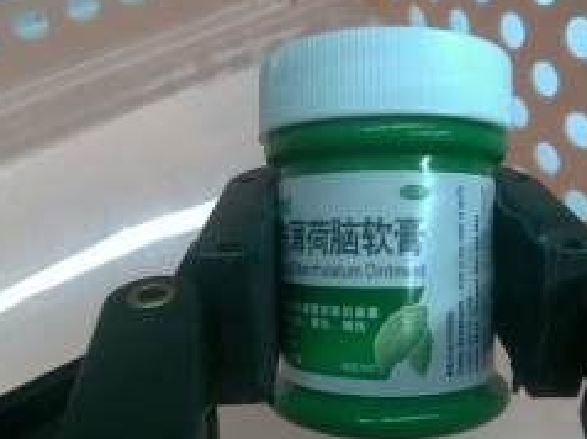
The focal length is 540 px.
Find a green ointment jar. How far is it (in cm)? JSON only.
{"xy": [383, 97], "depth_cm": 6.8}
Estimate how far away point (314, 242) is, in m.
0.07
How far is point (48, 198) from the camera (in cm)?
16.0
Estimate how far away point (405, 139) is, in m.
0.07
